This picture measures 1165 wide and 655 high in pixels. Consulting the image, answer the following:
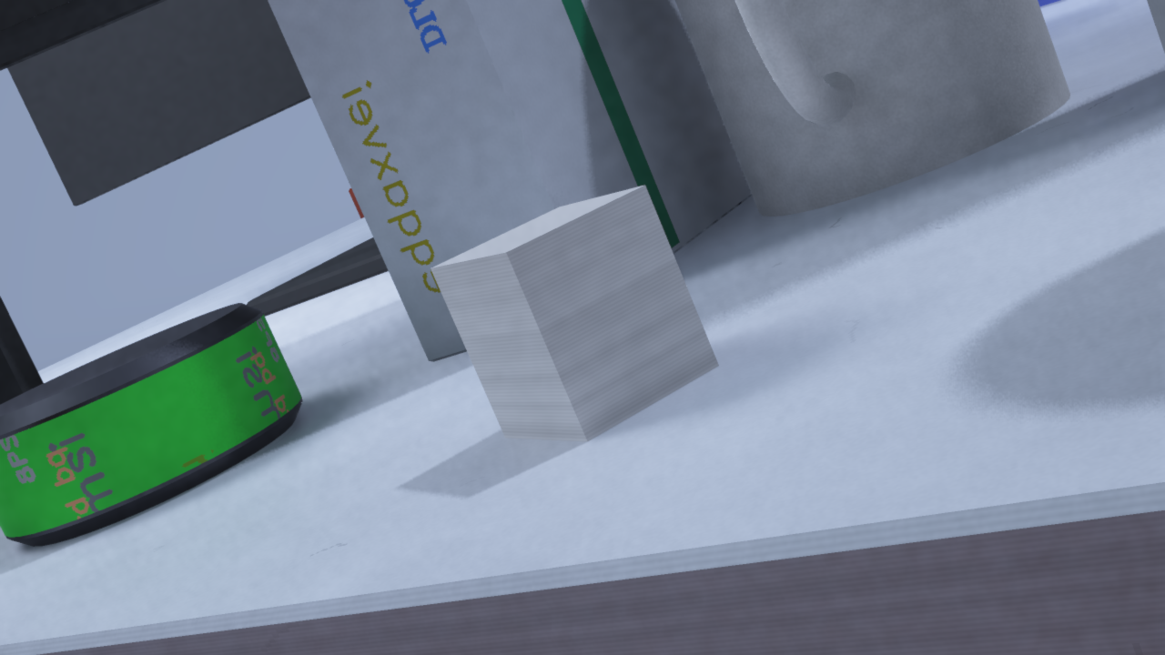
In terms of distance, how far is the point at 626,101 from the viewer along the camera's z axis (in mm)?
401

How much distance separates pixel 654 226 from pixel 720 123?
0.205 meters

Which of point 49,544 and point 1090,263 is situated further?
point 49,544

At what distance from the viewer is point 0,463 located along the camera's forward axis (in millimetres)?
352

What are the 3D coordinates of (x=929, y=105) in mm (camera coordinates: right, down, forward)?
(87, -56, 358)

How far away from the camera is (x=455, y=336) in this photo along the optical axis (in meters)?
0.386

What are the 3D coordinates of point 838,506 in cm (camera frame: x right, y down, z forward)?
(3.0, 2.1, 16.6)

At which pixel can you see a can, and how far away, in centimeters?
(141, 425), 34.8 centimeters

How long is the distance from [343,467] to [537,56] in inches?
4.90

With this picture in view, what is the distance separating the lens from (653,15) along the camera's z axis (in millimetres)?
428

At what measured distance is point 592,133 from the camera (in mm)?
381

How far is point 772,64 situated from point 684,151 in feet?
0.303

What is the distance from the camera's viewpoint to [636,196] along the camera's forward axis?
24.9cm

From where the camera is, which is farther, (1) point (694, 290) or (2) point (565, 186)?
(2) point (565, 186)

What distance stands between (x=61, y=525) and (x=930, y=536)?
260 millimetres

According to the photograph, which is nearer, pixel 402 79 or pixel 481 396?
pixel 481 396

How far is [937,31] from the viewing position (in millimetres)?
356

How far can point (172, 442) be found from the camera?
1.150 feet
